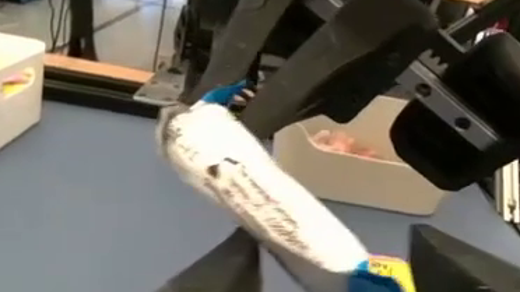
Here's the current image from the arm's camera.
am i left of the slim blue-and-white candy bar No
Where is the slim blue-and-white candy bar vertically relative to where my hand is pointing, in the wrist camera image in cm? No need to be exact. Answer in a sentence. You need 3 centimeters up.
For this image, determine the depth of the slim blue-and-white candy bar. In cm, please. No need to be exact. Answer in a sentence. It's roughly 10 centimeters from the lens.
